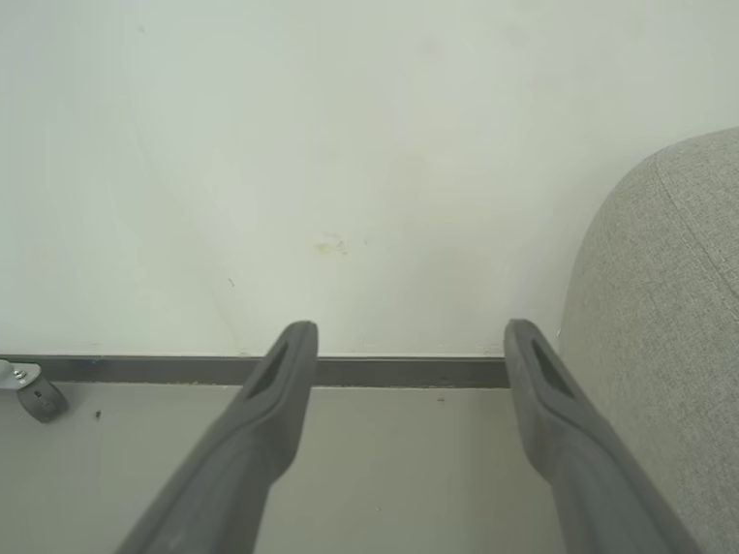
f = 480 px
In camera coordinates, the spot at pixel (599,329) has a depth of 27.2cm.
The estimated distance from the spot at pixel (599,329) to the spot at pixel (442,465) is 29.2cm.
The camera depth at the spot at pixel (416,137) is 41.8cm.
The spot at pixel (662,533) has a depth from the camera of 5.7cm.
